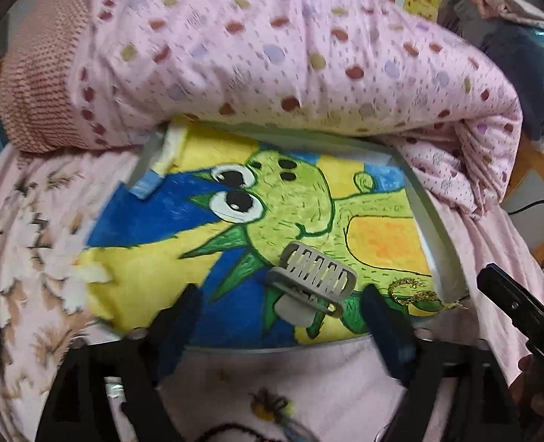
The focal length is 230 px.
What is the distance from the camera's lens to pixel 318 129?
9.68 inches

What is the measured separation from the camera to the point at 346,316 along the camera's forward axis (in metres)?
0.175

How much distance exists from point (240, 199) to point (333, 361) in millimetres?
175

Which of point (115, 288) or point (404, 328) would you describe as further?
point (115, 288)

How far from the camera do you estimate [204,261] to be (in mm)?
187

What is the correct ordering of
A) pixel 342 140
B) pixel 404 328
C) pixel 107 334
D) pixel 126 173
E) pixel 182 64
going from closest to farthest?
pixel 404 328 → pixel 107 334 → pixel 182 64 → pixel 126 173 → pixel 342 140

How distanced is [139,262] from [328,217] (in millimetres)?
190

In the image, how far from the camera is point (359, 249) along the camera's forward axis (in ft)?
0.731

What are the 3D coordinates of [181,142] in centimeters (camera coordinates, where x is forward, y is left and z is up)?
(23.8, 10.3, 9.0)

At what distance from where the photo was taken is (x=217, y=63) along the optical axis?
166mm

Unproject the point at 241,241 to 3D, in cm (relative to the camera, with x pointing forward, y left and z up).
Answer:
(20.6, 2.7, -1.8)

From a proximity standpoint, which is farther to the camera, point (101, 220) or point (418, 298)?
point (418, 298)

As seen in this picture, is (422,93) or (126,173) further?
(126,173)

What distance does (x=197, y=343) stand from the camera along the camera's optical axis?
0.146 m

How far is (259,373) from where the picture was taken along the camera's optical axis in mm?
139

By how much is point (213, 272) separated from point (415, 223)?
253 mm

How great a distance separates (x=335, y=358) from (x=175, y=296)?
0.135 metres

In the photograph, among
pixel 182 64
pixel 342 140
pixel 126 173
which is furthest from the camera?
pixel 342 140

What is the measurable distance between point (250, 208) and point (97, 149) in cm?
22.6

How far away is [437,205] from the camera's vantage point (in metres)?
0.294

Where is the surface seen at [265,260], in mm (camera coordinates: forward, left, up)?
(198, 5, -34)

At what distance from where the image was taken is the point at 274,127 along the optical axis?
9.85 inches

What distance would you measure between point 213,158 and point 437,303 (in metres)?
0.303
